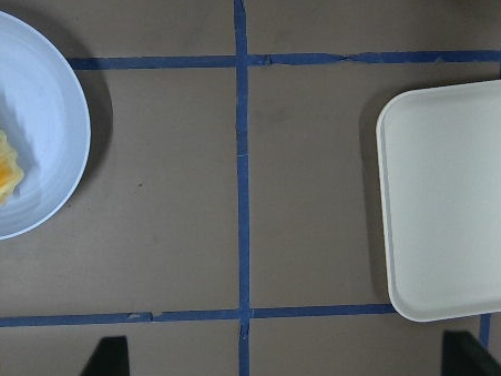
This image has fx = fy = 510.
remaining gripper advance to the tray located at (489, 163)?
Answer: 0.320 m
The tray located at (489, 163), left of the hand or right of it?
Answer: right
